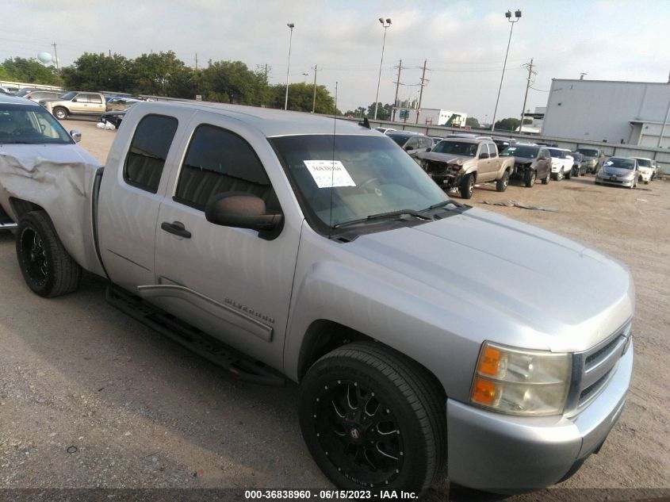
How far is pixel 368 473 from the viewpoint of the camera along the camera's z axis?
7.79 ft

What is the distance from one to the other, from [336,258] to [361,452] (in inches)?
38.8

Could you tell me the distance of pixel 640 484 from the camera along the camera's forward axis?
271 centimetres

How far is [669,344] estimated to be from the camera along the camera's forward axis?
4.62 m

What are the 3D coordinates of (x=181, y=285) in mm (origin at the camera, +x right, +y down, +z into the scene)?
(-1003, 228, 3115)

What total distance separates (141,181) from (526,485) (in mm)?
3002

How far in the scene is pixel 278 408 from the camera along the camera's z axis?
10.4 ft

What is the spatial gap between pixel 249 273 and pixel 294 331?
432mm

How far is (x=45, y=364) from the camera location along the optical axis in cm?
341

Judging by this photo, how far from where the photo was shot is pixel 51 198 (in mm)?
4078

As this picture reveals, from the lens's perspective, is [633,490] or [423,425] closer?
[423,425]

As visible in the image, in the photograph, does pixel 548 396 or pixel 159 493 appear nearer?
pixel 548 396

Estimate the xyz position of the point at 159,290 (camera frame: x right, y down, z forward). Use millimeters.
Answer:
(-1209, 274, 3297)

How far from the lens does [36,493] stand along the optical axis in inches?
90.1

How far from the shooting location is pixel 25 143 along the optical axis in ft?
20.0

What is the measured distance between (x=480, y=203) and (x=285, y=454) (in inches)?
496

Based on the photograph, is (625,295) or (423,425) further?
(625,295)

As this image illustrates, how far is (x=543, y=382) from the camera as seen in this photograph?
75.9 inches

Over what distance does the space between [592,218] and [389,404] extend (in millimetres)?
12753

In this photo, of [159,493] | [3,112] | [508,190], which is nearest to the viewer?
[159,493]

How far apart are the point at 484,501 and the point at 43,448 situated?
230cm

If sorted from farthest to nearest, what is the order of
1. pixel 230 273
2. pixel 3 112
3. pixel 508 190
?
pixel 508 190 → pixel 3 112 → pixel 230 273

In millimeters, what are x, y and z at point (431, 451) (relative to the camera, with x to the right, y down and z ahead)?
(418, 866, 2062)
